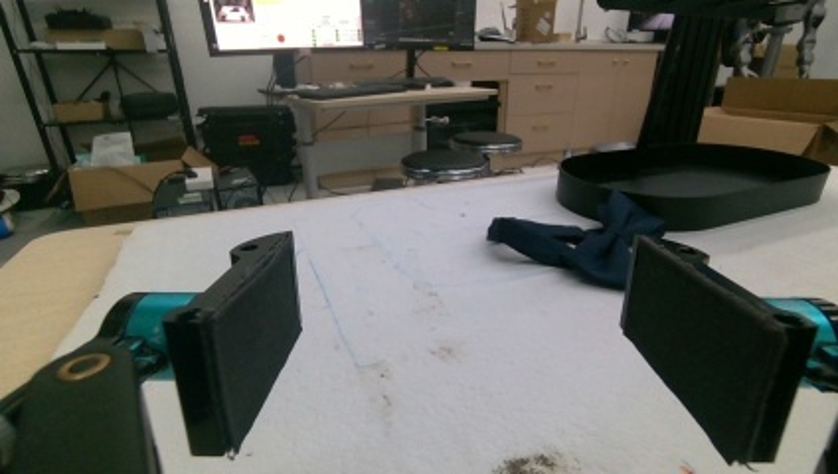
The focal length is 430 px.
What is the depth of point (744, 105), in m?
2.005
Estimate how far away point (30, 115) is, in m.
2.349
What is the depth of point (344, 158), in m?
1.903
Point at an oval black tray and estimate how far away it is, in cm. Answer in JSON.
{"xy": [694, 182], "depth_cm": 48.2}
